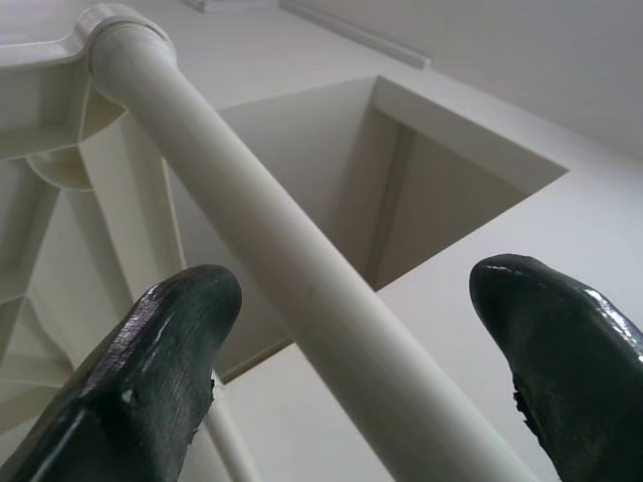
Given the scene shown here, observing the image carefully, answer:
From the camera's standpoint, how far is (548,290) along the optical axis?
0.076 meters

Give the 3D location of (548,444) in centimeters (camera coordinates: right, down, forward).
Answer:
(4.2, 3.8, 7.4)

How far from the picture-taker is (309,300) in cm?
9.2

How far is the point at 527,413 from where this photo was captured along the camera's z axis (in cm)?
7.9

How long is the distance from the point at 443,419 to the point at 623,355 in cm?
3.4

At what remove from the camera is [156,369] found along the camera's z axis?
64mm

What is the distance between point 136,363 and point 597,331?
7.3 cm

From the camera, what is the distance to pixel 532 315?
7.8 centimetres

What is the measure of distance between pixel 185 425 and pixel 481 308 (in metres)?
0.068

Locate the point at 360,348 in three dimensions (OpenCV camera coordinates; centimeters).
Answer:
(0.8, 2.4, 8.5)

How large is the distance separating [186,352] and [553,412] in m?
0.067

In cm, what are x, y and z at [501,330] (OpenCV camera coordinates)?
(4.0, 2.1, 8.9)

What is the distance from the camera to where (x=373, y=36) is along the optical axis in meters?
0.855

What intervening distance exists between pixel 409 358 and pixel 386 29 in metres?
0.902

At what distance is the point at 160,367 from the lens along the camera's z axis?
65 mm

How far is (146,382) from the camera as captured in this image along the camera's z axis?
0.062 metres

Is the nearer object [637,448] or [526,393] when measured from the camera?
[637,448]

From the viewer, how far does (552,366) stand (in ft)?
0.240
